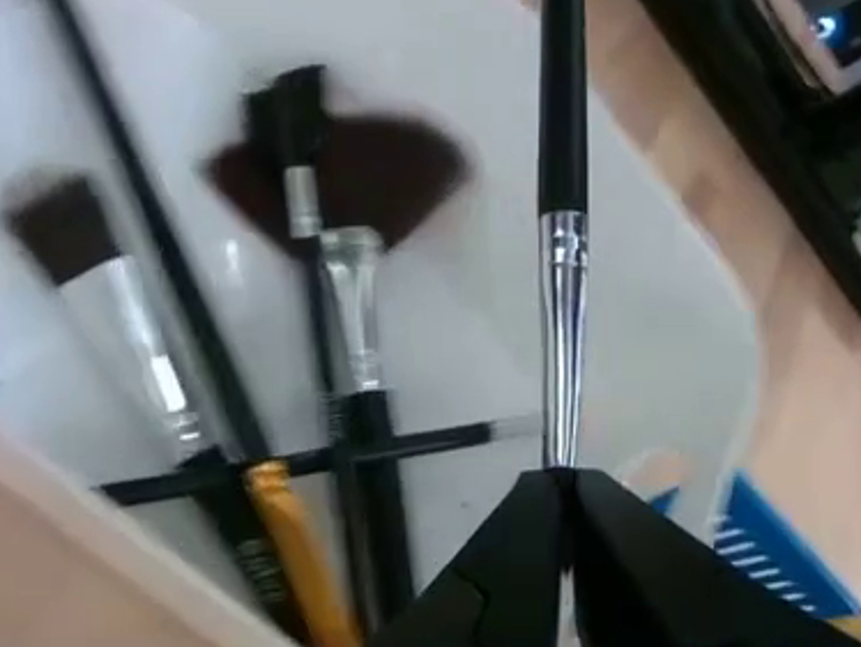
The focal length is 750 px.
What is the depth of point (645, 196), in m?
0.190
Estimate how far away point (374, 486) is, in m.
0.194
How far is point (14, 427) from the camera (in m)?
0.153
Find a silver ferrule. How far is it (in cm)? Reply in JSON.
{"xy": [565, 224], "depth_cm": 11.0}
